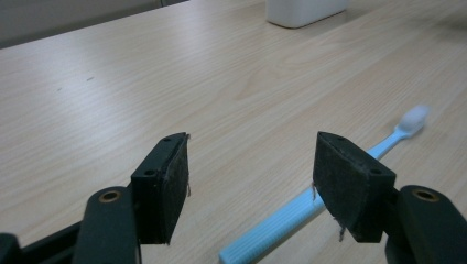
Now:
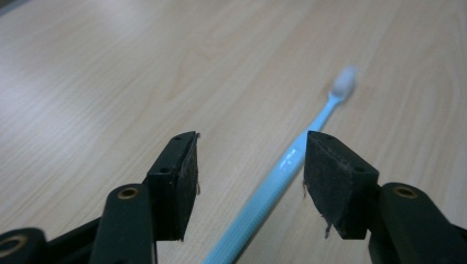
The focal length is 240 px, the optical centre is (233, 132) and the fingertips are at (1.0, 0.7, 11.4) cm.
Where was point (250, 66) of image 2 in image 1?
[317, 90]
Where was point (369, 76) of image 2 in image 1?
[442, 122]
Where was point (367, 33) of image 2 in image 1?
[442, 86]
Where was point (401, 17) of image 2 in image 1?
out of view
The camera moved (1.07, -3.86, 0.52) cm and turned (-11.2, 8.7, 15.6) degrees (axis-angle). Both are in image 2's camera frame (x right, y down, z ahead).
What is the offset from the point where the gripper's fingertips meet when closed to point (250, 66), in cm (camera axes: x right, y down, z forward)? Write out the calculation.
Same point in image 1: (317, 90)
Lens distortion: small
Without the rotation = (317, 90) rotated by (11.2, -8.7, -15.6) degrees = (261, 25)
Parallax in y = 25 − 66 = -41 px
Pixels from centre = 25 − 132 = -107 px
Depth = (focal length × move down − pixels from centre × move ahead) ÷ parallax = (240 × (-3.86) − (-107) × 0.52) ÷ (-41) = (-926.4 − (-55.64)) ÷ (-41) = -870.76 ÷ (-41) = 21.2 cm
Right of the camera = (x − centre x) × depth ÷ focal length = (250 − 233) × 21.2 ÷ 240 = 1.5 cm
Down from the camera = (y − centre y) × depth ÷ focal length = (66 − 132) × 21.2 ÷ 240 = -5.8 cm
From the fingertips = (right, down, depth) − fingertips = (1.5, -5.8, 21.2) − (1.0, 0.7, 11.4) = (0.5, -6.5, 9.8) cm
Is that point where the fingertips would close? no
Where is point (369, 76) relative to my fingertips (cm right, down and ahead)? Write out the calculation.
Same point in image 1: (442, 122)
Lens distortion: small
Without the rotation = (442, 122) rotated by (11.2, -8.7, -15.6) degrees = (378, 30)
Parallax in y = 30 − 76 = -46 px
Pixels from centre = 30 − 132 = -102 px
Depth = (focal length × move down − pixels from centre × move ahead) ÷ parallax = (240 × (-3.86) − (-102) × 0.52) ÷ (-46) = (-926.4 − (-53.04)) ÷ (-46) = -873.36 ÷ (-46) = 19.0 cm
Right of the camera = (x − centre x) × depth ÷ focal length = (369 − 233) × 19.0 ÷ 240 = 10.8 cm
Down from the camera = (y − centre y) × depth ÷ focal length = (76 − 132) × 19.0 ÷ 240 = -4.4 cm
From the fingertips = (right, down, depth) − fingertips = (10.8, -4.4, 19.0) − (1.0, 0.7, 11.4) = (9.8, -5.1, 7.6) cm
Is that point where the fingertips would close? no
